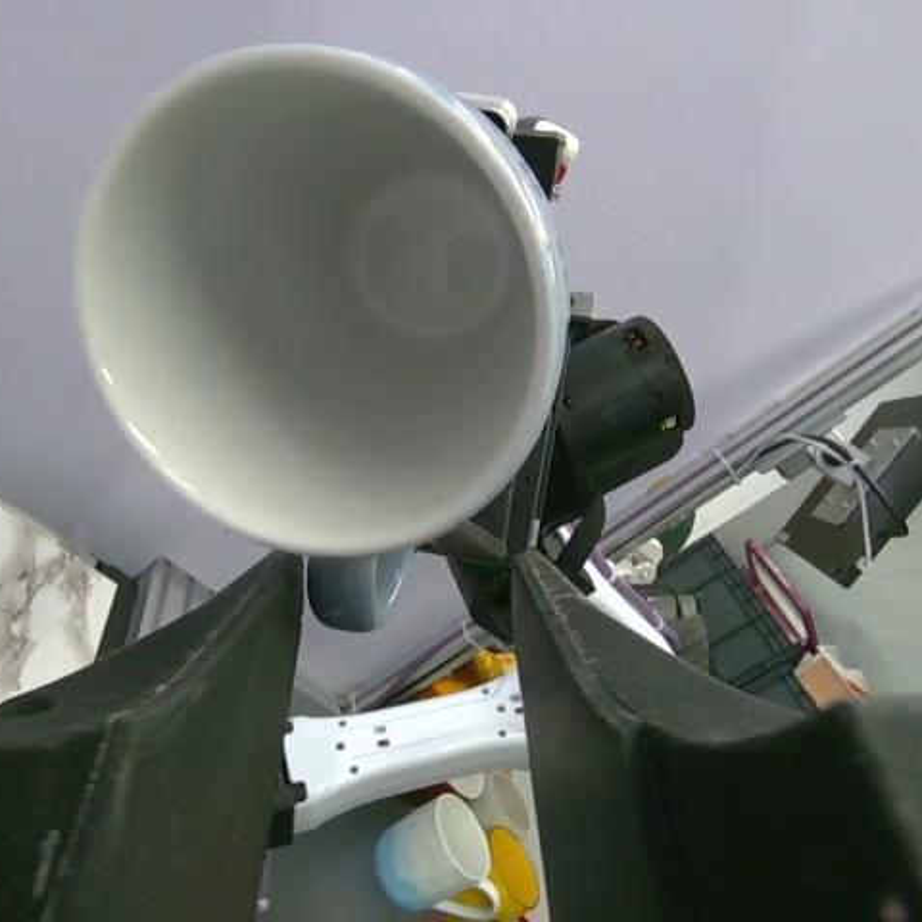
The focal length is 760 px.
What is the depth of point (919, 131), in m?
0.634
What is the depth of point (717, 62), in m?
0.575
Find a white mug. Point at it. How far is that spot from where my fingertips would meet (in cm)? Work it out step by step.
Where the fingertips would meet: at (405, 565), depth ≈ 14.9 cm
White mug: at (502, 805), depth ≈ 87.5 cm
Forward = object depth - fingertip depth = 87.5 - 14.9 = 72.6 cm
Right of the fingertips ≈ 8.2 cm
Down from the fingertips ≈ 37.3 cm
Straight-line distance = sqrt(forward^2 + right^2 + down^2) = sqrt(72.6^2 + 8.2^2 + 37.3^2) = 82.0 cm
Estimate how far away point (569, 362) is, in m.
0.318
